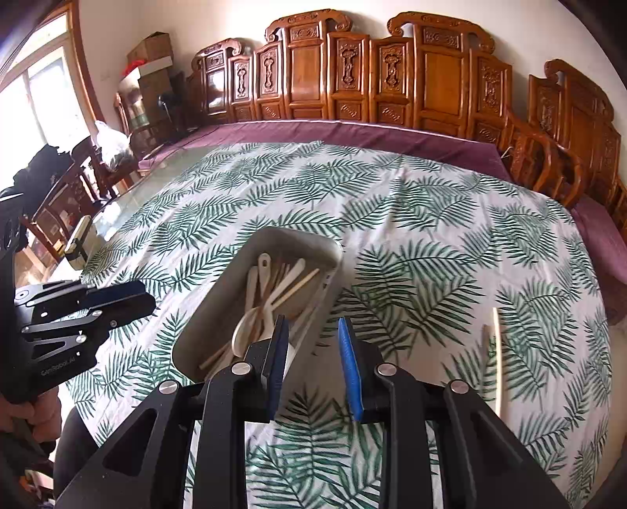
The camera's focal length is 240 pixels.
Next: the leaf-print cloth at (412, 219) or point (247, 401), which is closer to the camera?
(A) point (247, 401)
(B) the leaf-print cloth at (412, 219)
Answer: A
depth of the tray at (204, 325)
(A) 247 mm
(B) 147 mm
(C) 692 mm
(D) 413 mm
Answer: A
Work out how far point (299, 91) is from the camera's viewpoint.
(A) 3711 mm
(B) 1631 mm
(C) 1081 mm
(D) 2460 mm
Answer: C
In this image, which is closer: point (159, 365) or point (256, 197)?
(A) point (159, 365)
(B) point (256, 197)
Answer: A
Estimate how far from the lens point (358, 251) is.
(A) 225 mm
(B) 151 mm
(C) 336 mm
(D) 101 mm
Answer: C
